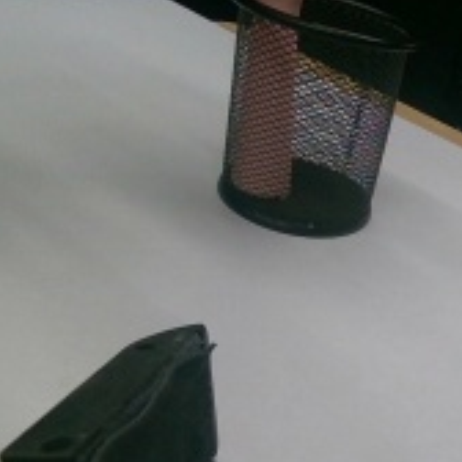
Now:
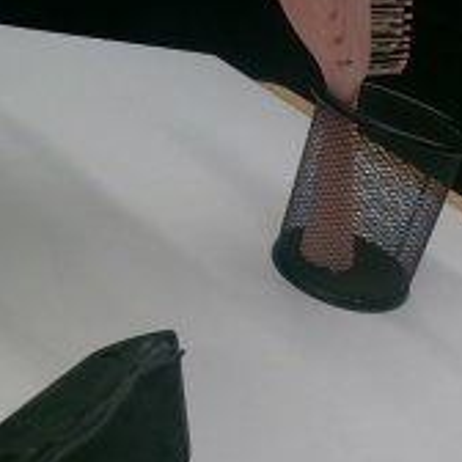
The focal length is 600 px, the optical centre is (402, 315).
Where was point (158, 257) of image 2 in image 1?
[90, 198]
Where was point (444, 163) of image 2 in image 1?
[382, 62]
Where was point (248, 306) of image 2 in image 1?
[190, 240]
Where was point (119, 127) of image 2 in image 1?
[53, 73]
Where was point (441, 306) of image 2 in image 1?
[406, 227]
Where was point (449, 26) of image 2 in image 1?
out of view
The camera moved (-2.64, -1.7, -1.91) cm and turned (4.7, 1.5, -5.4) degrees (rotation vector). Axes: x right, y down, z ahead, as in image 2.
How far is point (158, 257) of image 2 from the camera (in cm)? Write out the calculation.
Match in image 1: (90, 198)
Lens distortion: small
Without the rotation = (90, 198) rotated by (-4.7, -1.5, 5.4) degrees = (85, 218)
Disparity in x = 85 - 158 = -73 px
Pixels from centre = 85 - 402 = -317 px
Depth = (focal length * move right - pixels from centre * move ahead) / disparity = (600 * (-2.64) - (-317) * (-1.91)) / (-73) = (-1584 - 605.47) / (-73) = -2189.47 / (-73) = 30.0 cm
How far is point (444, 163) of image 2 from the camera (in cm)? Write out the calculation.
Match in image 1: (382, 62)
Lens distortion: small
Without the rotation = (382, 62) rotated by (-4.7, -1.5, 5.4) degrees = (388, 116)
Disparity in x = 388 - 444 = -56 px
Pixels from centre = 388 - 402 = -14 px
Depth = (focal length * move right - pixels from centre * move ahead) / disparity = (600 * (-2.64) - (-14) * (-1.91)) / (-56) = (-1584 - 26.74) / (-56) = -1610.74 / (-56) = 28.8 cm
